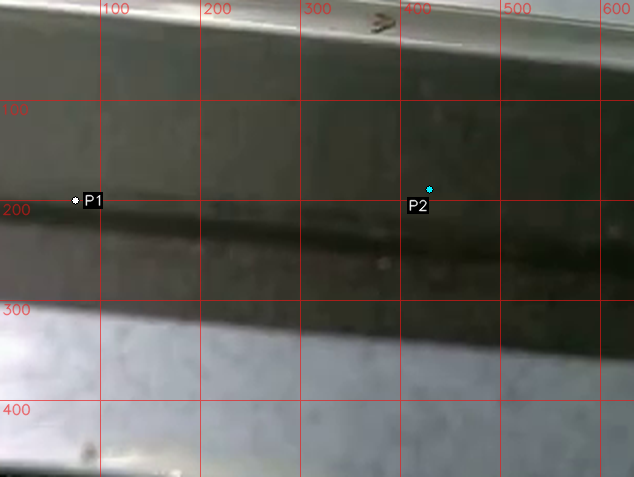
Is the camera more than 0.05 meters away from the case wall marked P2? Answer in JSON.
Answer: {"answer": false}
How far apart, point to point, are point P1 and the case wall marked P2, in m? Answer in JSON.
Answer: {"answer_m": 0.014}
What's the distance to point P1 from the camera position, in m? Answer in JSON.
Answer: {"answer_m": 0.034}
